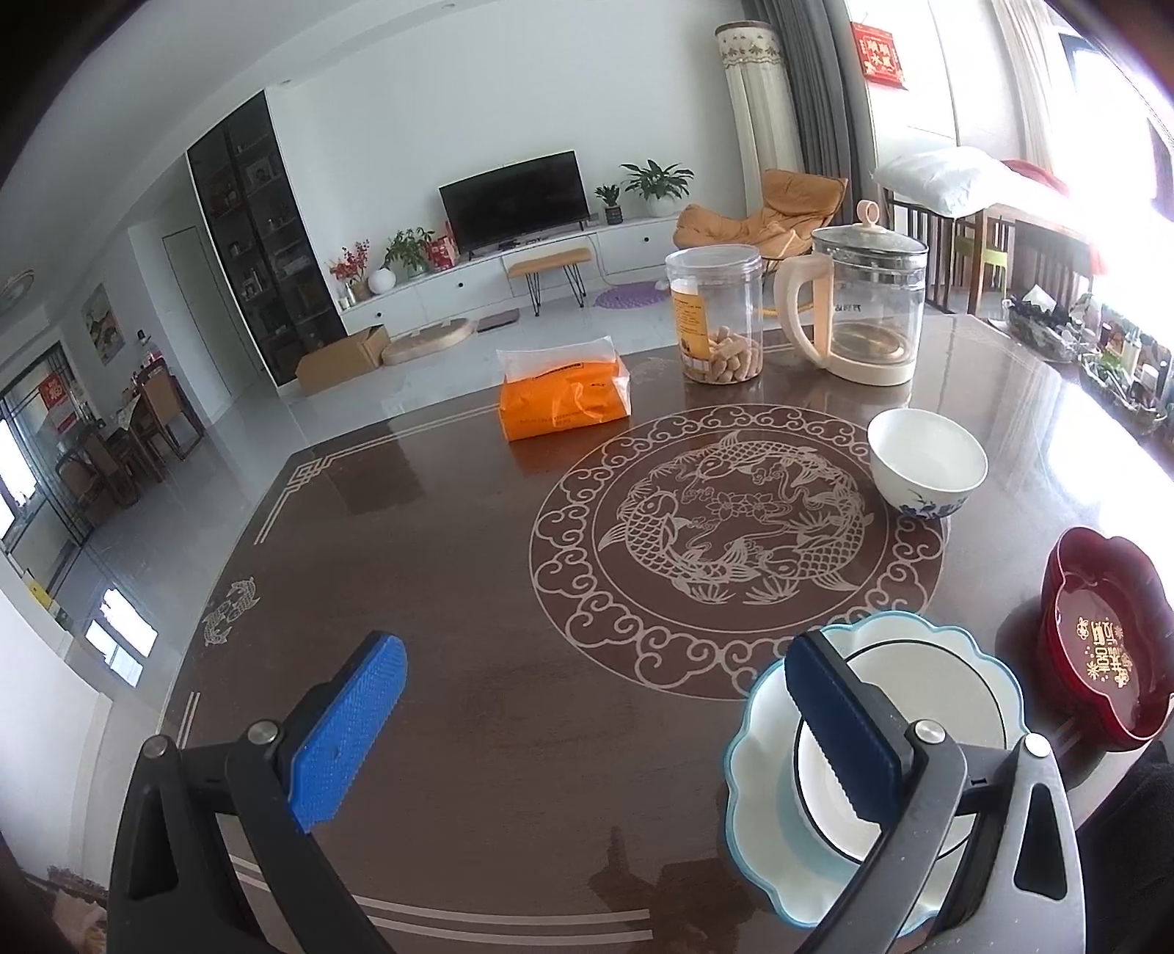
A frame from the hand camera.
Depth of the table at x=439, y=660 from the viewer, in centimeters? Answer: 31.3 cm
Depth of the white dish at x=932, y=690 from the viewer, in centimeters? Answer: 16.6 cm
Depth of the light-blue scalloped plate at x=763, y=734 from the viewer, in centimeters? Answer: 18.5 cm
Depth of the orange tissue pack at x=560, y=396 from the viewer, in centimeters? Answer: 48.6 cm
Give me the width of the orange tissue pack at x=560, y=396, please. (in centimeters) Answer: 9.3 cm
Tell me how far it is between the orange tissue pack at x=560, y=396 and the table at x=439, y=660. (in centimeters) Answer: 30.4 cm
